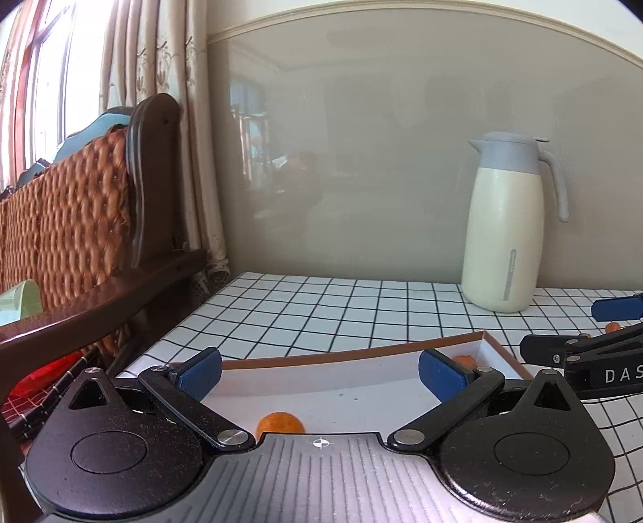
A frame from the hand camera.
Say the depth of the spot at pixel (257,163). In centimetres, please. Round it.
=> 57cm
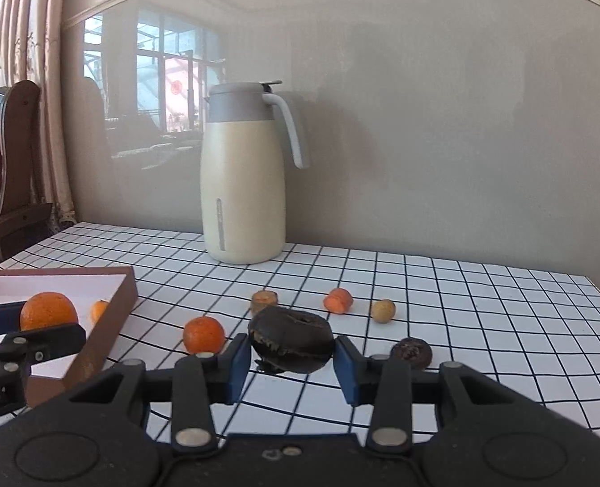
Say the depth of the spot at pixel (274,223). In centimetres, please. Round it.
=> 51cm
